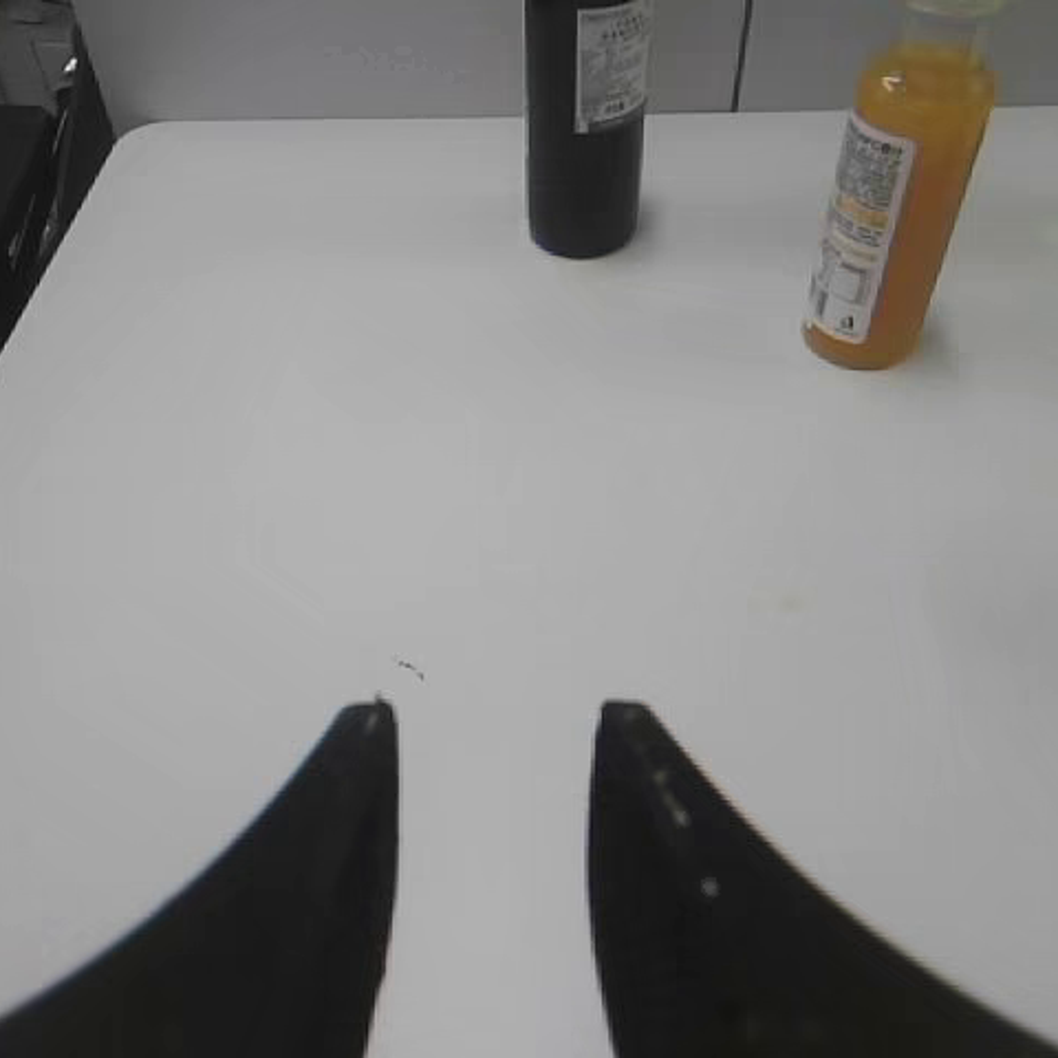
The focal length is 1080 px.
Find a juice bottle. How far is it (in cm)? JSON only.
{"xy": [895, 210], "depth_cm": 44.0}
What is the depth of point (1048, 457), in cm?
46.4
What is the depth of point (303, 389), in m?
0.52
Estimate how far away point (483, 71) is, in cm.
65.6
